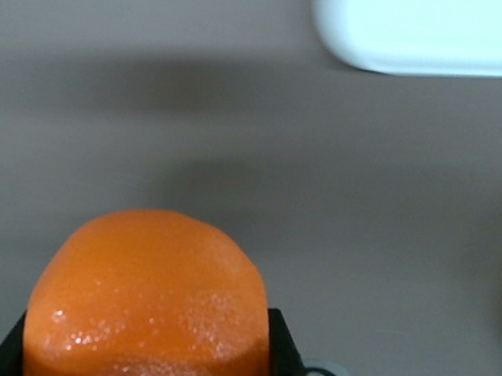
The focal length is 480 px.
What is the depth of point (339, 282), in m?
0.298
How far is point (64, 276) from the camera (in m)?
0.124
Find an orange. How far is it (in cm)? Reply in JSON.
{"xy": [147, 326], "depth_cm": 11.5}
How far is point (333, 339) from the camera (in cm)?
31.2
